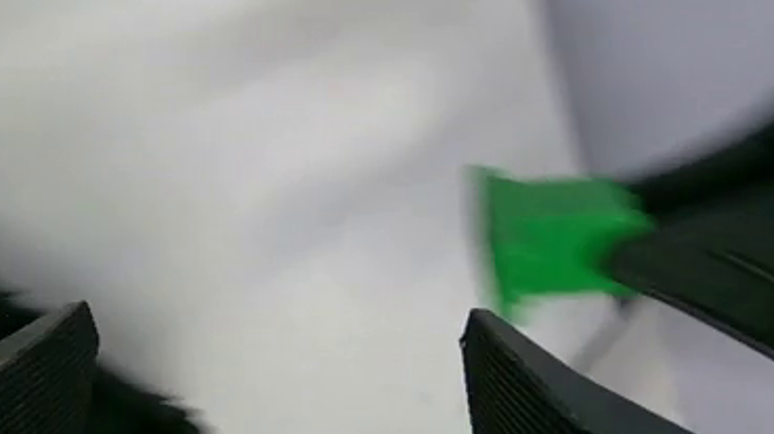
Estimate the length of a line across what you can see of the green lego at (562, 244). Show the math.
Physical size ≈ 4.7 cm
Edge pixels: (477, 244), (619, 244)
Size in pixels = 619 - 477 = 142 px
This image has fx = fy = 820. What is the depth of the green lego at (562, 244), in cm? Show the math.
Distance = focal length · physical size / size in pixels = 820 · 4.7 / 142 = 27.1 cm
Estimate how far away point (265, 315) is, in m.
0.491
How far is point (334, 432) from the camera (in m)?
0.529
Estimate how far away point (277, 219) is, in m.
0.498
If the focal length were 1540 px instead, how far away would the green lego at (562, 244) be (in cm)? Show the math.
Distance = focal length · physical size / size in pixels = 1540 · 4.7 / 142 = 51.0 cm
